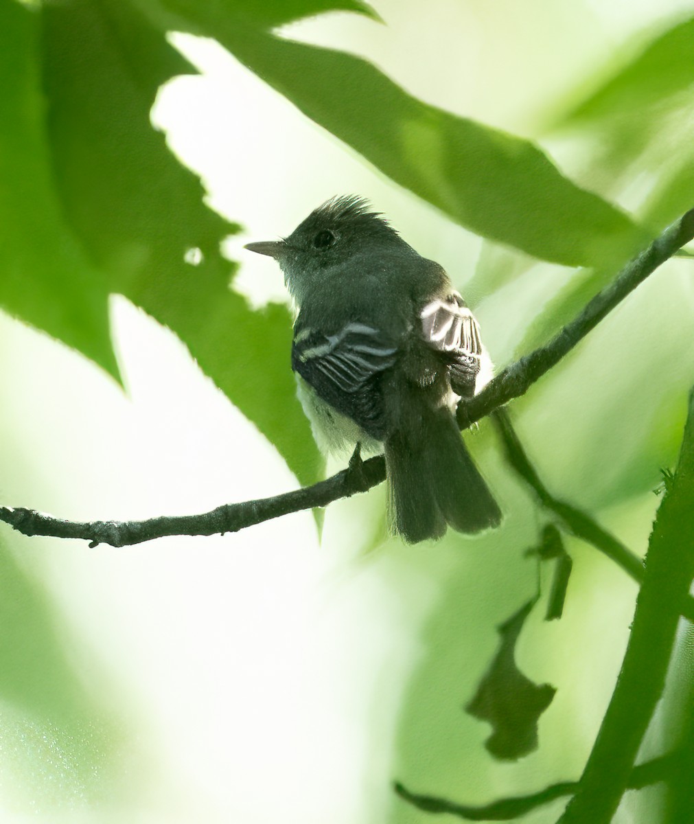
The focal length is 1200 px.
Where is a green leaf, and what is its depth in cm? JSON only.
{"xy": [443, 152], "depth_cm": 41.7}
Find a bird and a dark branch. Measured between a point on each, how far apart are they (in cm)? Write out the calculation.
Bird: pixel (386, 362), depth ≈ 38.7 cm
Dark branch: pixel (533, 798), depth ≈ 38.6 cm
Offset in the image plane ≈ 14.8 cm
Depth offset = 38.7 - 38.6 = 0.1 cm
Straight-line distance = √(offset in the image plane² + depth offset²) = √(14.8² + 0.1²) = 14.8 cm
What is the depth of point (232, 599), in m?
0.391
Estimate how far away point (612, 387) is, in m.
0.407
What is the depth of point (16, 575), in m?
0.389
